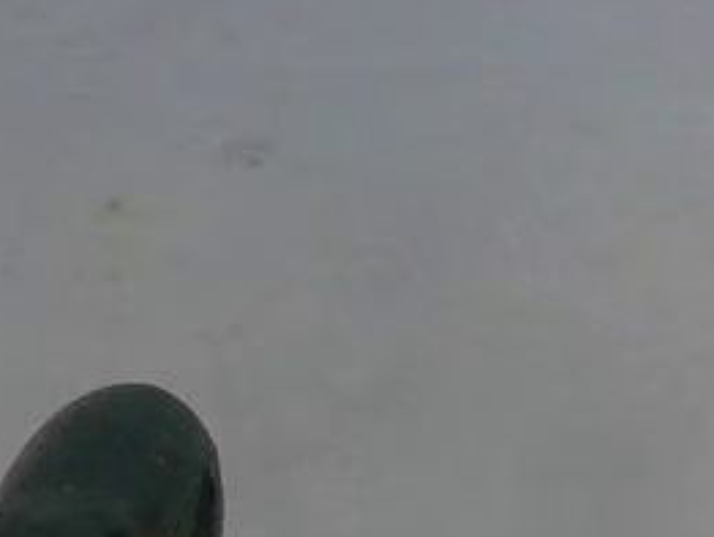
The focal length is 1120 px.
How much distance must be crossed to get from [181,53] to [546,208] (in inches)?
8.63

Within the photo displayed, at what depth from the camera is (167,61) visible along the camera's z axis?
59.9cm

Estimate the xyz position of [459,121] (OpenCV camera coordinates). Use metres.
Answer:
(0.059, -0.080, 0.626)

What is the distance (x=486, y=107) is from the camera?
0.624 meters

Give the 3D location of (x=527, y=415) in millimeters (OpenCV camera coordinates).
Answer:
(113, 97, 714)

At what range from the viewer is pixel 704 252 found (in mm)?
675

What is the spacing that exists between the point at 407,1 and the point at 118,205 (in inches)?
7.48

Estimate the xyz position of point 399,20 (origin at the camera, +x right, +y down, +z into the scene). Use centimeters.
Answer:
(2.5, -12.7, 60.0)

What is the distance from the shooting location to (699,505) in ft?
2.509

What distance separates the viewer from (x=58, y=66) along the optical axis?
1.954 ft

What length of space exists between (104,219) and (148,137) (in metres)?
0.053

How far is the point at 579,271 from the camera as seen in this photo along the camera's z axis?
2.204ft

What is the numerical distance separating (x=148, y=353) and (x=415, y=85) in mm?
220

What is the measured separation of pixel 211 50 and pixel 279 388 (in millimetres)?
205

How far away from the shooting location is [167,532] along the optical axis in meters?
0.087

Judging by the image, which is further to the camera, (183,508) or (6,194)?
(6,194)

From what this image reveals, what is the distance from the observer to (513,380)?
0.701 meters

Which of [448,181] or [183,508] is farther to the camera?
[448,181]

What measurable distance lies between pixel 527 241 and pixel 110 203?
23.6 cm

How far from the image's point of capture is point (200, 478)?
0.319ft
